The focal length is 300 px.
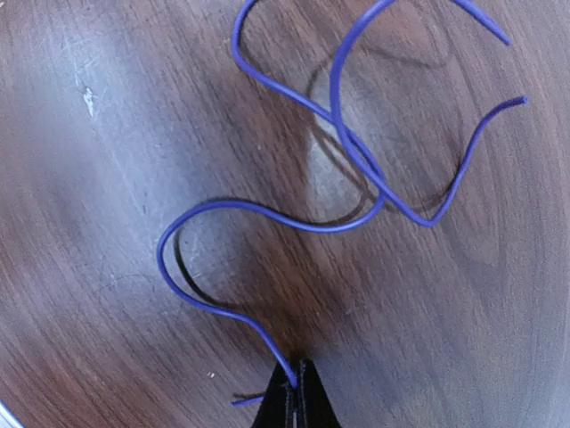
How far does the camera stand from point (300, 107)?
7.9 cm

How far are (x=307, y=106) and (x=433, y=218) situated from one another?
0.05 meters

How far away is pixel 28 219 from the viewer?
82 millimetres

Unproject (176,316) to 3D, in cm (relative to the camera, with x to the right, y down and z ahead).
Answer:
(-3.7, 3.4, 9.0)

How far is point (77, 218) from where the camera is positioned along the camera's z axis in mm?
83

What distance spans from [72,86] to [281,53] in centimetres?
6.8

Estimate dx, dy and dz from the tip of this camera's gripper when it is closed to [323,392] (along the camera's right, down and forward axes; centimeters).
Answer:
(0.8, -0.6, -2.1)

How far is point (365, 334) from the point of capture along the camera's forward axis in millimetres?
94

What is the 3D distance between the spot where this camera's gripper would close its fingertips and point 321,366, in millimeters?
10

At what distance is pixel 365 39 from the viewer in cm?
7.5

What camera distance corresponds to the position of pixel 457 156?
0.08 meters

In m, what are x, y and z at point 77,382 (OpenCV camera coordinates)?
(-0.094, 0.076, 0.097)

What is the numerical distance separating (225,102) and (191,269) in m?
0.05

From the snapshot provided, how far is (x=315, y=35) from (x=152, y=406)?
0.15 metres

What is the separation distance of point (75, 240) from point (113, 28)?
0.07m

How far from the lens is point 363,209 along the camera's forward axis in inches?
3.36

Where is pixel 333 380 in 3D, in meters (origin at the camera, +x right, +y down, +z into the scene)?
(0.016, 0.061, 0.098)

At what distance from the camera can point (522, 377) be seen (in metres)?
0.11

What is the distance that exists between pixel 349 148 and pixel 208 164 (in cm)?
3.9

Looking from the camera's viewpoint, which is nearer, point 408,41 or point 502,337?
point 408,41

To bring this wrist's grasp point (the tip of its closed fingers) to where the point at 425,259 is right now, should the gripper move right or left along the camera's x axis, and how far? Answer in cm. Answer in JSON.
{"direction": "right", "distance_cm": 4.2}

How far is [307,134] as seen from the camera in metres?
0.08

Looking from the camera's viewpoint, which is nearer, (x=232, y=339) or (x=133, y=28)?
(x=133, y=28)

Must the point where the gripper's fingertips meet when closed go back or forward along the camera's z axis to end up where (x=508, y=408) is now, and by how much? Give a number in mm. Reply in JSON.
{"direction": "forward", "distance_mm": 19}
